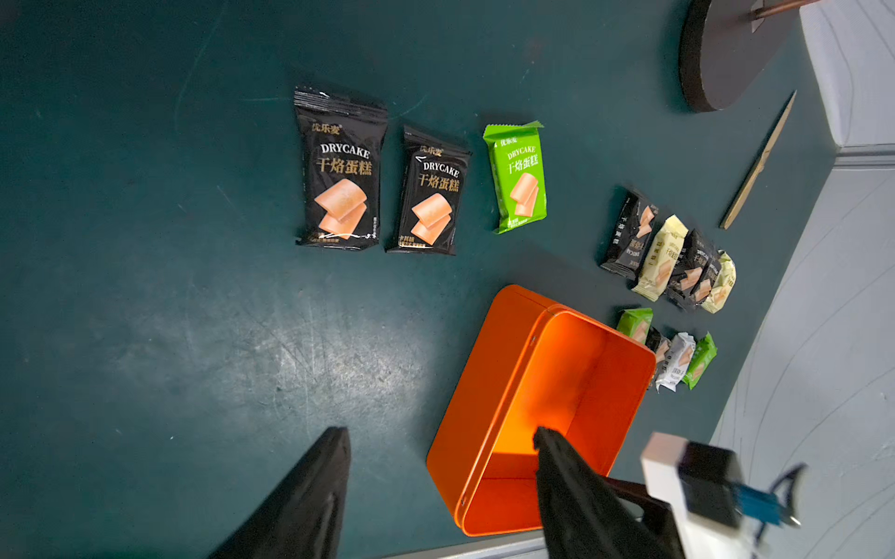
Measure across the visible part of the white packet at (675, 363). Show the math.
Physical span ~ 7.6 cm
Edge pixels: (666, 387), (688, 333)
Apparent span = sqrt((688 - 666)**2 + (387 - 333)**2) = 58 px
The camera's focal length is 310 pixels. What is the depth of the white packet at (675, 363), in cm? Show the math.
Distance from the camera = focal length * physical span / apparent span = 310 * 7.6 / 58 = 40.6 cm
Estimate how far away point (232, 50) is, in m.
0.155
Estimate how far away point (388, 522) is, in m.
0.273
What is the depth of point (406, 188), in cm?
20.1
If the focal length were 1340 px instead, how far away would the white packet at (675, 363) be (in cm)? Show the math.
Distance from the camera = focal length * physical span / apparent span = 1340 * 7.6 / 58 = 175.6 cm
